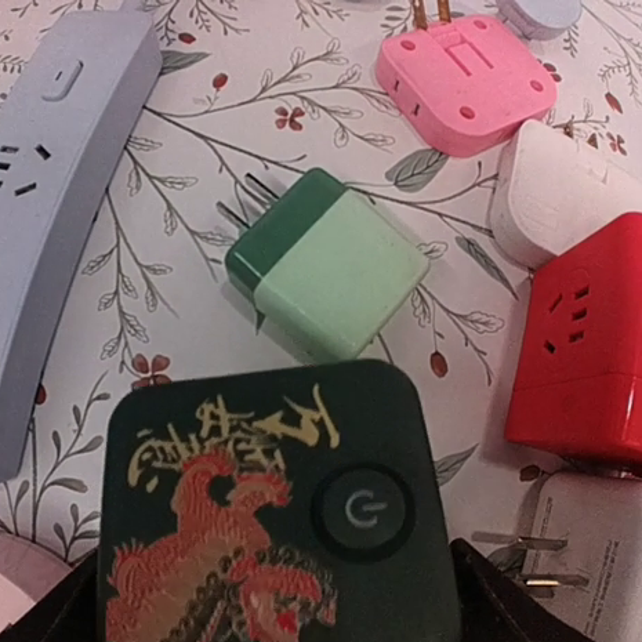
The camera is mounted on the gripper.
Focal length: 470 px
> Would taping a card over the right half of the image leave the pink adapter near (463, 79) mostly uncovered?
no
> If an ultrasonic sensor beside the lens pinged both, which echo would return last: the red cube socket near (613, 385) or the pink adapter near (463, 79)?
the pink adapter
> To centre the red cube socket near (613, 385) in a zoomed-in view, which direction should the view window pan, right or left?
right
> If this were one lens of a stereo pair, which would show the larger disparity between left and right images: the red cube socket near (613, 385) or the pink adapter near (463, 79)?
the red cube socket
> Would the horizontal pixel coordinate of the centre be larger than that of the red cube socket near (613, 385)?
no
